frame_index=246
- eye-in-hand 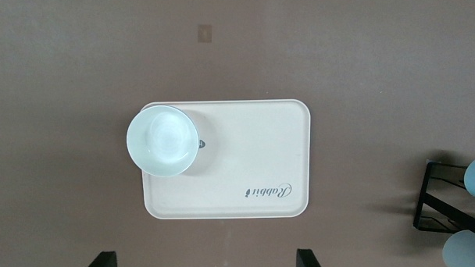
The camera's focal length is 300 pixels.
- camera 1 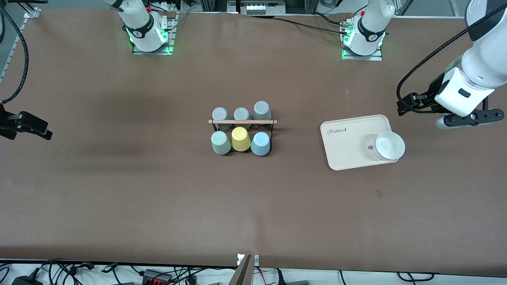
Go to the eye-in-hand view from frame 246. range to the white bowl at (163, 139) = 0.536 meters.
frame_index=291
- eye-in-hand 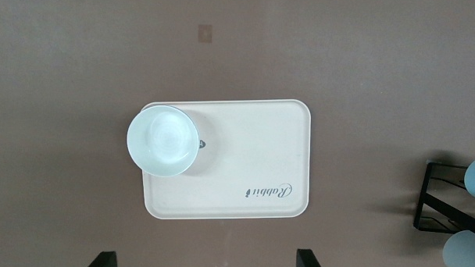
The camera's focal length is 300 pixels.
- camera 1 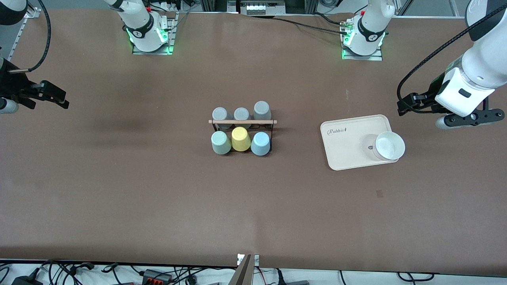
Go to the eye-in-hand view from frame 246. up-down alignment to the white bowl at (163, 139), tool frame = 0.033 meters up.
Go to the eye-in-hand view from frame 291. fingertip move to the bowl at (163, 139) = 0.103 meters to the left / 0.033 meters up / 0.376 meters forward.
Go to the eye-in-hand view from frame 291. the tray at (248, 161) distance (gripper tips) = 0.399 meters.
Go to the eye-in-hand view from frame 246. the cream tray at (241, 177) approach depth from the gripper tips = 0.399 meters.
